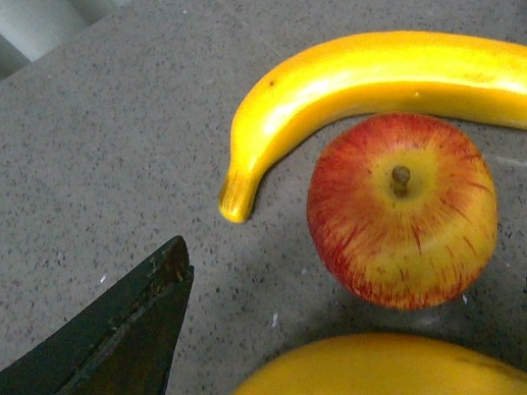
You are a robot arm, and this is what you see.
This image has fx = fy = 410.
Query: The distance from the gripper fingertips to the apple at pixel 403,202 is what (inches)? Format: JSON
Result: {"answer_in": 1.5}
